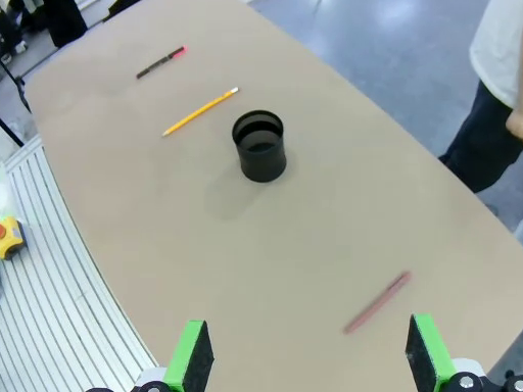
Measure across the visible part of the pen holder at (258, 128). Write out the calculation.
Real span ≈ 12.1 cm
Edge pixels: (256, 110), (261, 181)
Span in pixels = √((261 - 256)² + (181 - 110)²) = 71 px
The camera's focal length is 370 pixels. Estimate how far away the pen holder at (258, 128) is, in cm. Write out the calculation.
Depth = focal length · real span / span in pixels = 370 · 12.1 / 71 = 63.1 cm
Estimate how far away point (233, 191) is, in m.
0.637
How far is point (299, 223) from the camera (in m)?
0.615
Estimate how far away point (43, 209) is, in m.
0.772
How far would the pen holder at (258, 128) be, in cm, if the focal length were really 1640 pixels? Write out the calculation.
Depth = focal length · real span / span in pixels = 1640 · 12.1 / 71 = 279.5 cm
